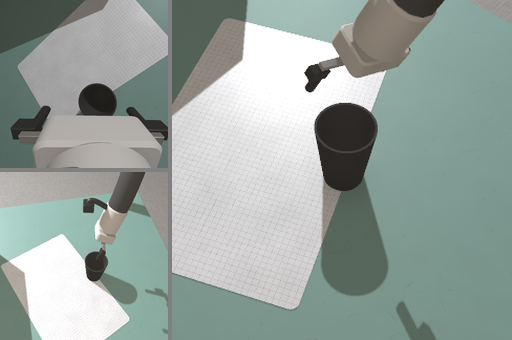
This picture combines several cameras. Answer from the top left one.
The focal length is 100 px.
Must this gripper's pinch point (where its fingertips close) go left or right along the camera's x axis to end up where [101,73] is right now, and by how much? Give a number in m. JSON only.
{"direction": "right", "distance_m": 0.046}

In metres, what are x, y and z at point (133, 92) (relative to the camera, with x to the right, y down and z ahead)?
(0.142, 0.024, 0.293)

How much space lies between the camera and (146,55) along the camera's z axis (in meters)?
0.282

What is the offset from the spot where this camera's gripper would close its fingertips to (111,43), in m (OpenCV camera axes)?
(0.077, -0.154, 0.174)

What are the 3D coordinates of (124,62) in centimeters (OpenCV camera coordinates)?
(11.7, -6.1, 29.7)

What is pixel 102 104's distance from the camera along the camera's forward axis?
12.28 inches

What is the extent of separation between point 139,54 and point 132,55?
0.053 ft

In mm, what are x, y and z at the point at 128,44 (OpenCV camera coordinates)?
(126, -114, 294)

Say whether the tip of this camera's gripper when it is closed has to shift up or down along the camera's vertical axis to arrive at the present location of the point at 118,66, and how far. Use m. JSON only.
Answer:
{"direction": "up", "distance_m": 0.084}

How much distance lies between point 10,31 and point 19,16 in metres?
0.071

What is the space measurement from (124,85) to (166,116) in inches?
5.20

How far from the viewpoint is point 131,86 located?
29.4 cm

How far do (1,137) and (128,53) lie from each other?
0.585m

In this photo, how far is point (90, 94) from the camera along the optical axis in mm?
294

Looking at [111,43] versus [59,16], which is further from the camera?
[59,16]

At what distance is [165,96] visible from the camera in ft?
0.892

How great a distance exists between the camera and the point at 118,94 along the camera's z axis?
30.4cm

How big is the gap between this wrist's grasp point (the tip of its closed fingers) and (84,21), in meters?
0.303

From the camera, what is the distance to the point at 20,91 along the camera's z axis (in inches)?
15.77

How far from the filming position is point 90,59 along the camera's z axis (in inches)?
12.73

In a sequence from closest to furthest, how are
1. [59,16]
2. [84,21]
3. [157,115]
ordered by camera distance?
[157,115] < [84,21] < [59,16]

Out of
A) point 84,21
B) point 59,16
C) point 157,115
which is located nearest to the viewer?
point 157,115

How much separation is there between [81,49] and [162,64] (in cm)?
23.2

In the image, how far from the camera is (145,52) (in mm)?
282

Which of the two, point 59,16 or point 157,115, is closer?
point 157,115

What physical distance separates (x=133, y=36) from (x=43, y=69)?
311 millimetres

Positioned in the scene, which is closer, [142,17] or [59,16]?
[142,17]
